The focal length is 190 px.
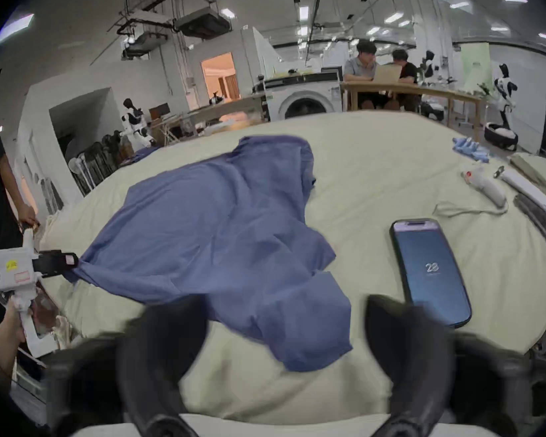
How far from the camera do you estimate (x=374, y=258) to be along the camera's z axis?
19.2 centimetres

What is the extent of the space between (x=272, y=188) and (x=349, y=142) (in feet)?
1.058

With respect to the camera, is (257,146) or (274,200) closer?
(274,200)

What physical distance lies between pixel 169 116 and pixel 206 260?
6.230 m

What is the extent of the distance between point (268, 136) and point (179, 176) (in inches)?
10.94

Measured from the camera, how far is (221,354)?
0.474 ft

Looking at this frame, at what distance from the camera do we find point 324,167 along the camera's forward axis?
0.385 meters

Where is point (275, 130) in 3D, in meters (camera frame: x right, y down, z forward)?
(0.008, -0.382, 0.764)

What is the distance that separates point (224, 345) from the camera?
5.97 inches

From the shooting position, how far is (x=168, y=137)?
13.669 ft

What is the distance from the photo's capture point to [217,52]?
14.328 feet

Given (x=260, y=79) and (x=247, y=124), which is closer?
(x=247, y=124)

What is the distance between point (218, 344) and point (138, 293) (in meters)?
0.129

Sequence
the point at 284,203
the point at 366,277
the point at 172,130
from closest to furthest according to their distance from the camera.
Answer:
the point at 366,277, the point at 284,203, the point at 172,130

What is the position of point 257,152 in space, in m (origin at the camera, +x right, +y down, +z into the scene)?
(-0.040, -0.163, 0.446)

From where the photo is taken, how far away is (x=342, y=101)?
1254 mm

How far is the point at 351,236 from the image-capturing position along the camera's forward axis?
22.4 cm

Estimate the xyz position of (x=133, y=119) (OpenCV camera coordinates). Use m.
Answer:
(-2.842, -1.920, 2.768)

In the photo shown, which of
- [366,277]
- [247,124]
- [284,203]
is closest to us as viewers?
[366,277]

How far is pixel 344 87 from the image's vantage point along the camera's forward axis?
3.820 feet

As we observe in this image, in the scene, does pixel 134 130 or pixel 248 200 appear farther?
pixel 134 130

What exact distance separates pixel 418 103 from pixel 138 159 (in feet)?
9.319

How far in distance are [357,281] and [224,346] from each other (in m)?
0.147
